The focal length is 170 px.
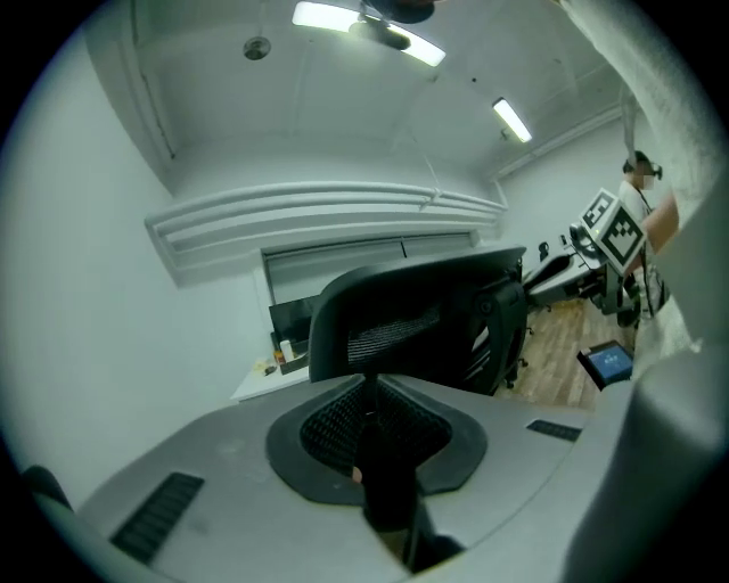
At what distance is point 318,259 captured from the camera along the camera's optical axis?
1.860 m

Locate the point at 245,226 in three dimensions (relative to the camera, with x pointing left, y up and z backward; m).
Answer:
(1.109, 0.591, -1.321)

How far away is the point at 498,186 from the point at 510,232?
0.970 meters

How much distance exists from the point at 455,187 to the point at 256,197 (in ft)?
9.620

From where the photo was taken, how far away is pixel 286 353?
47.92 inches

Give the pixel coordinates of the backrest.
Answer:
[416, 320]

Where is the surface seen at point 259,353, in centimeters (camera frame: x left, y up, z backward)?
(96.3, -56.2, -133.5)

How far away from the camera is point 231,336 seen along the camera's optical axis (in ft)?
4.127

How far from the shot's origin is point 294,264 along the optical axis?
1751 mm

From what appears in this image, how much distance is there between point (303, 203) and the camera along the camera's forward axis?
4.388 feet

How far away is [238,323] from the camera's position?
130.0cm

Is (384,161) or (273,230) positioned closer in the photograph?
(273,230)

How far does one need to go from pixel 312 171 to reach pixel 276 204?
73.6 centimetres

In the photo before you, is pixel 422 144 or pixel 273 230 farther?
pixel 422 144

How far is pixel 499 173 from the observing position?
2437 mm

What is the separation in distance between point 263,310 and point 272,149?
1773 millimetres

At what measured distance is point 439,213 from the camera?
7.425 ft

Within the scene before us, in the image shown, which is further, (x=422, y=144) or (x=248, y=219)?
(x=422, y=144)
